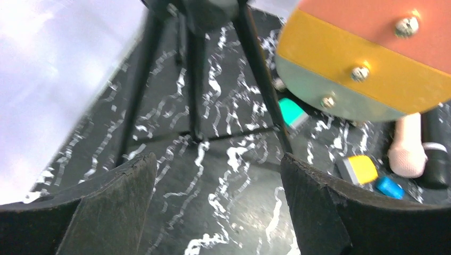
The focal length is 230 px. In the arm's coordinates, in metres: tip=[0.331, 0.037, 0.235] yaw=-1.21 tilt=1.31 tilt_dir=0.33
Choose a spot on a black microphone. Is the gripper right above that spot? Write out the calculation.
Black microphone: at (434, 180)
Spot straight below the gripper: (204, 201)
Offset right in the picture ≈ 0.361 m
Offset up in the picture ≈ 0.033 m
Picture right, in the arm's axes = (cos(yaw), sin(yaw)) = (cos(-1.21), sin(-1.21)) = (0.353, -0.936)
Picture up, in the arm's axes = (-sin(yaw), cos(yaw)) = (0.936, 0.353)
Move = offset right × picture right + offset up × picture up = 0.361 × (0.353, -0.936) + 0.033 × (0.936, 0.353) = (0.158, -0.326) m
Target = tip + move = (0.331, 0.037) + (0.158, -0.326) = (0.489, -0.289) m
Length of the move = √(0.158² + (-0.326)²) = 0.362 m
Lined up (within 0.02 m)? 0.362 ≥ 0.02, so no
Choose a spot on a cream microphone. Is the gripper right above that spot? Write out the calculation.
Cream microphone: at (408, 158)
Spot straight below the gripper: (204, 201)
Offset right in the picture ≈ 0.321 m
Offset up in the picture ≈ 0.066 m
Picture right, in the arm's axes = (cos(yaw), sin(yaw)) = (cos(-1.21), sin(-1.21)) = (0.353, -0.936)
Picture up, in the arm's axes = (-sin(yaw), cos(yaw)) = (0.936, 0.353)
Move = offset right × picture right + offset up × picture up = 0.321 × (0.353, -0.936) + 0.066 × (0.936, 0.353) = (0.175, -0.277) m
Target = tip + move = (0.331, 0.037) + (0.175, -0.277) = (0.506, -0.240) m
Length of the move = √(0.175² + (-0.277)²) = 0.328 m
Lined up (within 0.02 m)? 0.328 ≥ 0.02, so no
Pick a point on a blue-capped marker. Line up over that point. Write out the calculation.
Blue-capped marker: at (390, 188)
Spot straight below the gripper: (204, 201)
Offset right in the picture ≈ 0.297 m
Offset up in the picture ≈ 0.022 m
Picture right, in the arm's axes = (cos(yaw), sin(yaw)) = (cos(-1.21), sin(-1.21)) = (0.353, -0.936)
Picture up, in the arm's axes = (-sin(yaw), cos(yaw)) = (0.936, 0.353)
Move = offset right × picture right + offset up × picture up = 0.297 × (0.353, -0.936) + 0.022 × (0.936, 0.353) = (0.125, -0.270) m
Target = tip + move = (0.331, 0.037) + (0.125, -0.270) = (0.456, -0.233) m
Length of the move = √(0.125² + (-0.270)²) = 0.298 m
Lined up to begin with (within 0.02 m)? 0.298 ≥ 0.02, so no
